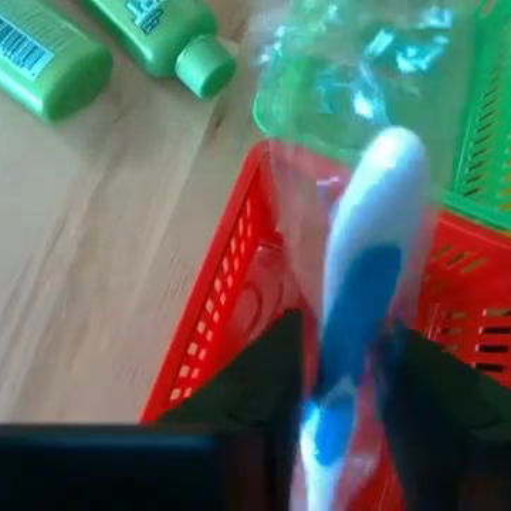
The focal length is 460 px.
the green bottle seen at (14, 37) left/right of gripper ... Left
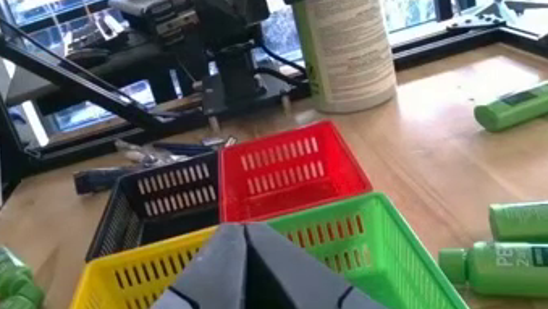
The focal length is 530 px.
the red basket seen at (288, 172) left/right of gripper ... Right
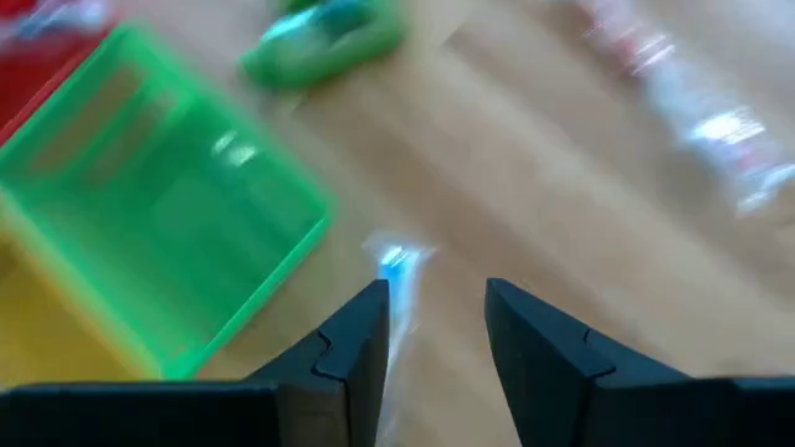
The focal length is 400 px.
the red basket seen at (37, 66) left/right of gripper ... Left
